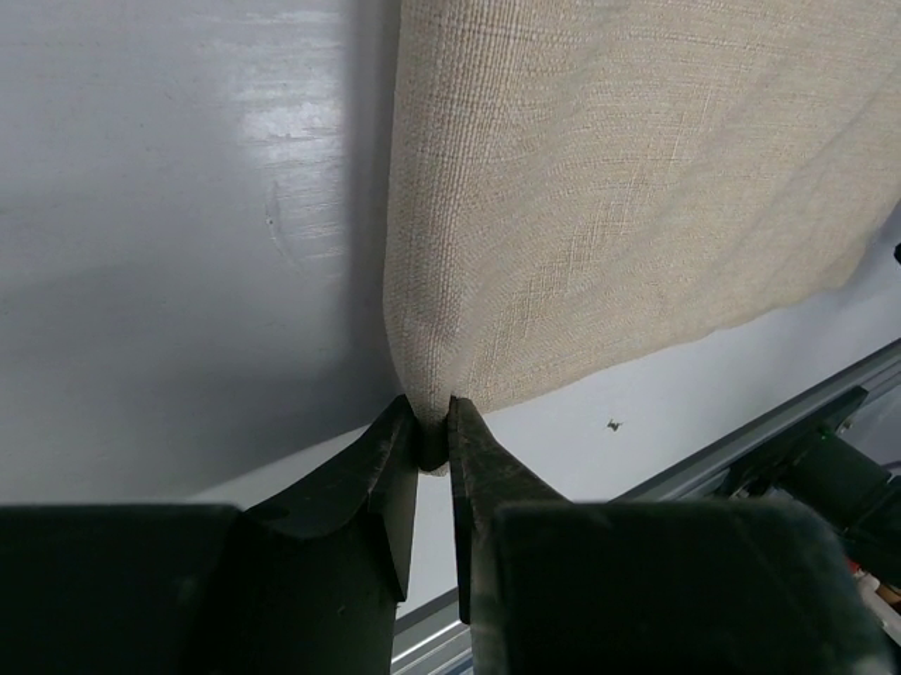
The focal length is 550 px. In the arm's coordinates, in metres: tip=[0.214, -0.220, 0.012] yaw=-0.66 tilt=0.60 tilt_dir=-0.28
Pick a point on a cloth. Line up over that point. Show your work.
Cloth: pixel (627, 176)
Going straight down, the gripper lands at: (432, 405)
Error right in the image ≈ 0.060 m
Error up in the image ≈ 0.052 m
Image right, in the arm's axes = (cos(yaw), sin(yaw)) = (cos(-0.66), sin(-0.66)) = (0.790, -0.613)
Image up, in the arm's axes = (-sin(yaw), cos(yaw)) = (0.613, 0.790)
Move = error right × image right + error up × image up = 0.060 × (0.790, -0.613) + 0.052 × (0.613, 0.790) = (0.079, 0.004) m
Goal = tip + move = (0.214, -0.220) + (0.079, 0.004) = (0.293, -0.216) m
Length of the move = √(0.079² + 0.004²) = 0.079 m
Lined up to begin with (within 0.02 m)? 0.079 ≥ 0.02, so no
